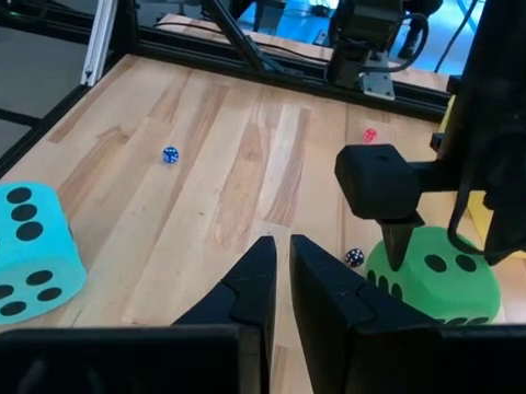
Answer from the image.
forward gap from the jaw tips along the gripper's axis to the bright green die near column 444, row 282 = 13.5cm
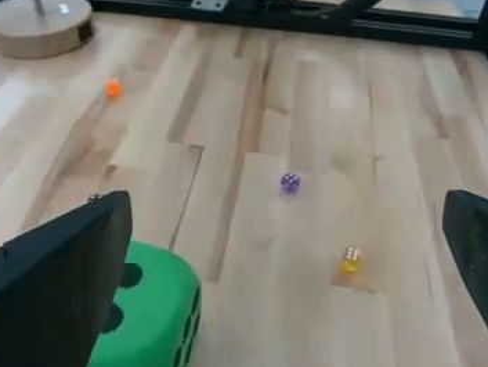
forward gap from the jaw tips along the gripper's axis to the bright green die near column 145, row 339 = 8.4cm
